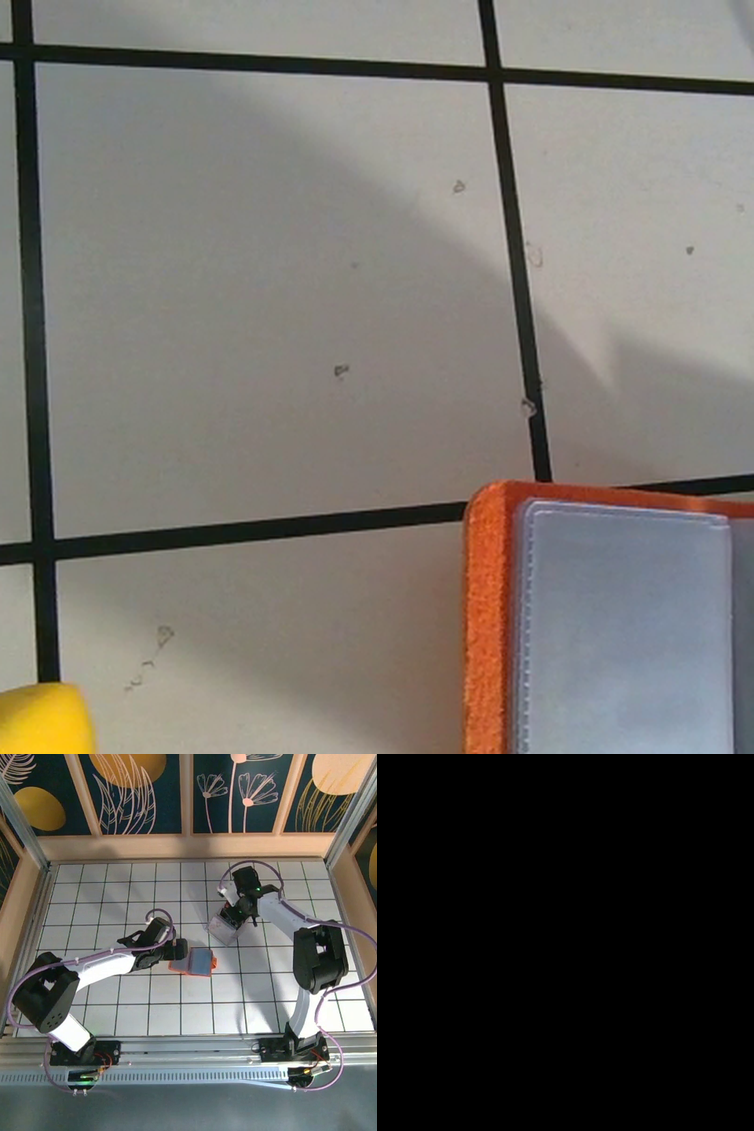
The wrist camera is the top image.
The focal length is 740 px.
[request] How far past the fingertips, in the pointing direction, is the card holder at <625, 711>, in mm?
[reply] 35 mm.
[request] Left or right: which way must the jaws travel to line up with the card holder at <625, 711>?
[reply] Right.
